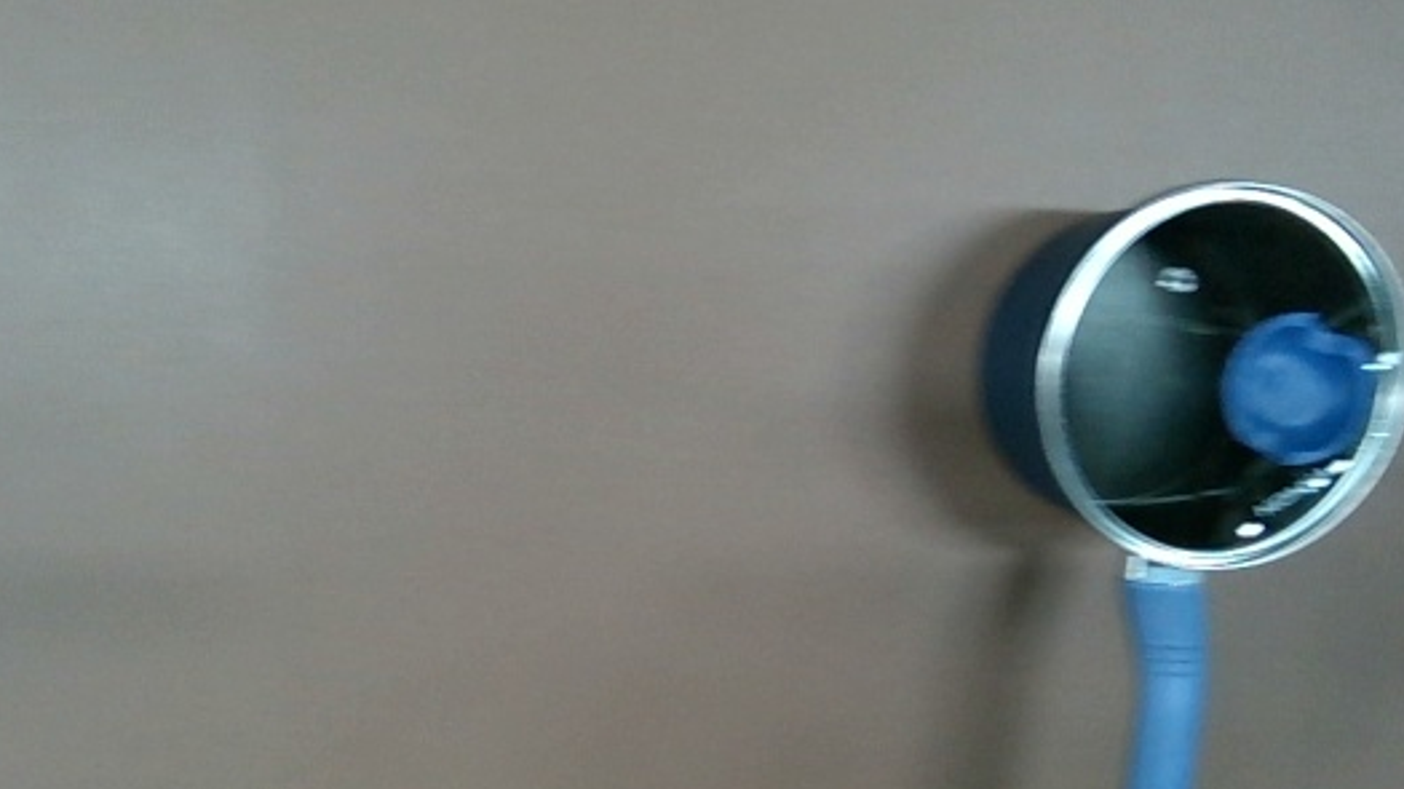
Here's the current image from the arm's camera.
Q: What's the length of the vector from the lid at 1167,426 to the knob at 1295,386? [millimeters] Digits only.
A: 107
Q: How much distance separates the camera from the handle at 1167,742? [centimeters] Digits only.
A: 48
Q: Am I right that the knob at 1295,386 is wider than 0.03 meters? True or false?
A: true
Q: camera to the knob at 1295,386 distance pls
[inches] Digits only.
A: 16
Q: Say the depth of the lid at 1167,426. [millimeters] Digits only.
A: 523
